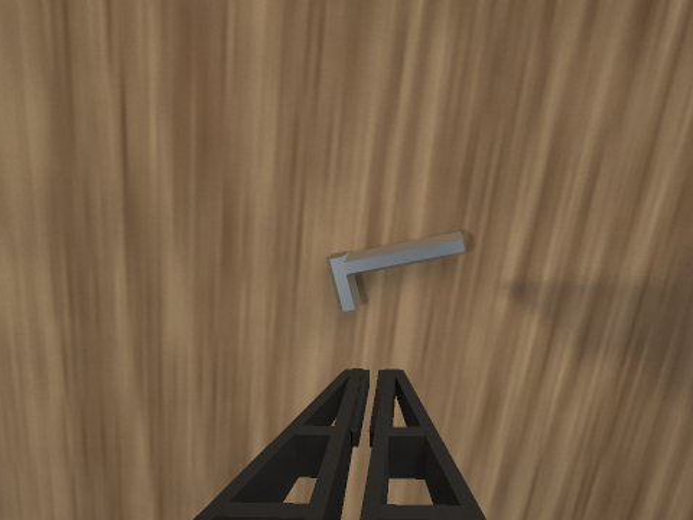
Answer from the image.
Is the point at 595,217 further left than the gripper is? no
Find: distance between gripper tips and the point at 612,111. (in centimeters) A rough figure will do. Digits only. 12
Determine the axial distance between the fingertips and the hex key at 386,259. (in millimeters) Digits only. 69
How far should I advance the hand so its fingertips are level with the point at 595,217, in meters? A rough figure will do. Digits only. 0.08
